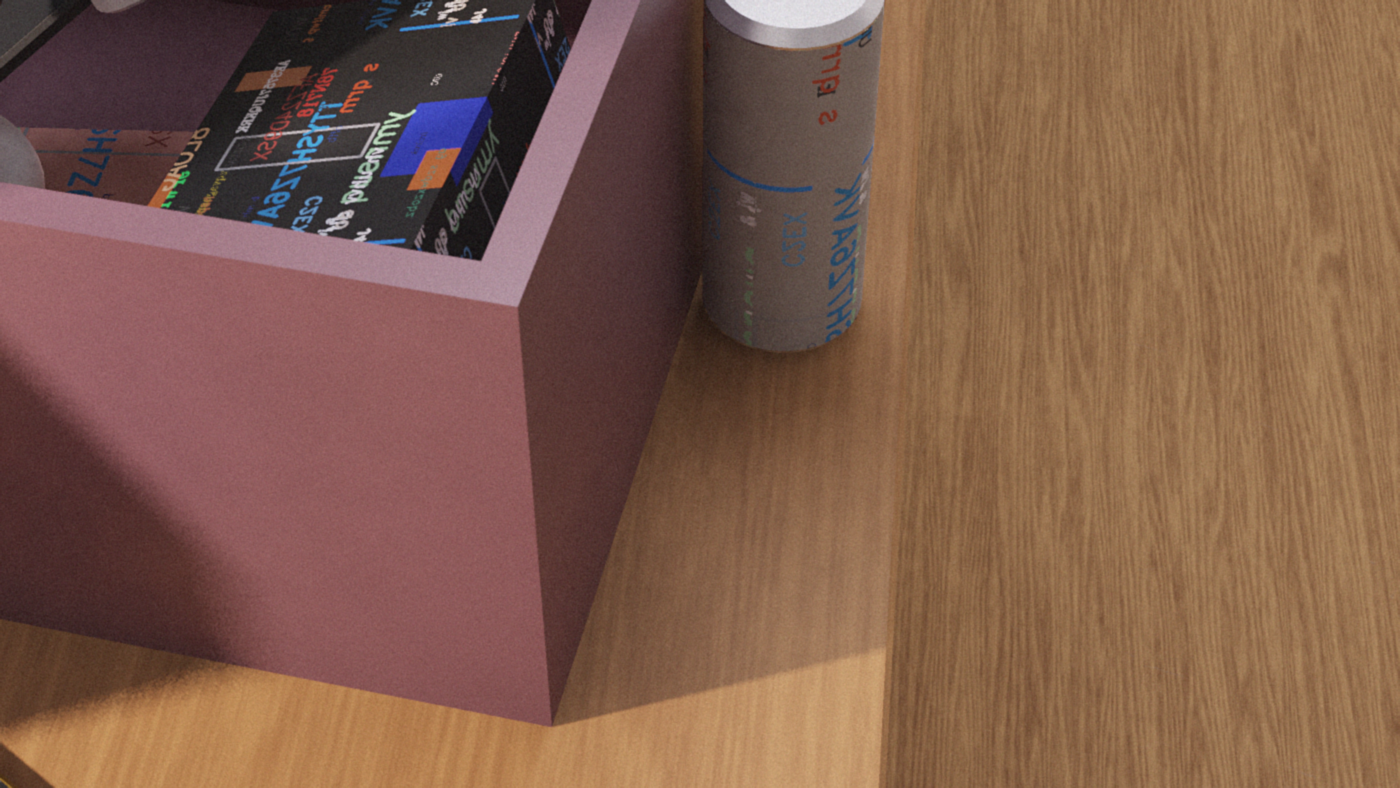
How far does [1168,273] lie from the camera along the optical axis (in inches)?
71.92

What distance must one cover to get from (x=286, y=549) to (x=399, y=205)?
9.8 centimetres

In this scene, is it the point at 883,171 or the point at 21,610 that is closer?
the point at 21,610

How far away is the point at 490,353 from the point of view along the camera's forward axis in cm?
53.7

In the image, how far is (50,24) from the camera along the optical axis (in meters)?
0.709

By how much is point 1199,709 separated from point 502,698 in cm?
99.0

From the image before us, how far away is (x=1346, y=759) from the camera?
1.516m

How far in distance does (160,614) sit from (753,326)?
0.685 ft

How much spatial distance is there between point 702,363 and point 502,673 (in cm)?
15.1

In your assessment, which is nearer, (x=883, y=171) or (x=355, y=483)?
(x=355, y=483)

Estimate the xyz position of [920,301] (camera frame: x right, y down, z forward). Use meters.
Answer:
(0.174, -0.073, 1.805)

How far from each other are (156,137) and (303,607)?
0.750 feet

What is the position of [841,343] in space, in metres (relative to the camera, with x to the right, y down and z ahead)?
(0.047, -0.017, 0.751)

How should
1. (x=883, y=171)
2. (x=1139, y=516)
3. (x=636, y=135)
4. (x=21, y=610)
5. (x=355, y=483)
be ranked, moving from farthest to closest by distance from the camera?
(x=1139, y=516)
(x=883, y=171)
(x=21, y=610)
(x=636, y=135)
(x=355, y=483)

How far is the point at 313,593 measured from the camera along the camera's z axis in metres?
0.627

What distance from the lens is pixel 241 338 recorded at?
0.554 metres

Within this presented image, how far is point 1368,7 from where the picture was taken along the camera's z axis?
6.751 feet

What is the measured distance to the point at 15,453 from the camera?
61.1 centimetres

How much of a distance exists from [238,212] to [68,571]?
0.370 ft

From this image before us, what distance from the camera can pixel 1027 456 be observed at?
5.563 ft

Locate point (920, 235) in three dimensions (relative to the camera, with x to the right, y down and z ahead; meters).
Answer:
(0.179, -0.129, 1.856)

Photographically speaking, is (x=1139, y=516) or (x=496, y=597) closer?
(x=496, y=597)

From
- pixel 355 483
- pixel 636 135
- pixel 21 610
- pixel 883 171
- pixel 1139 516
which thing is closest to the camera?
pixel 355 483
